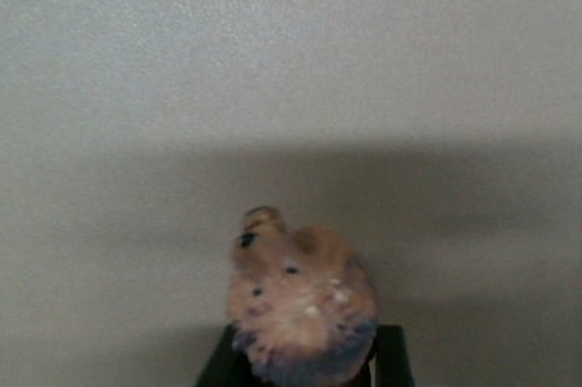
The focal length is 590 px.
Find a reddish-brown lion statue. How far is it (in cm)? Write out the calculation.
Pixel: (302, 316)
Endpoints: (237, 350), (371, 350)
Size in the image = 371 - 237 = 134 px
Real size ~ 2.9 cm
Depth = focal length * real size / size in the image = 590 * 2.9 / 134 = 12.8 cm
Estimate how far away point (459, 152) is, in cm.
18.5
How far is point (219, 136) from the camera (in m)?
0.180
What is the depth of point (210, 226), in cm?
18.3
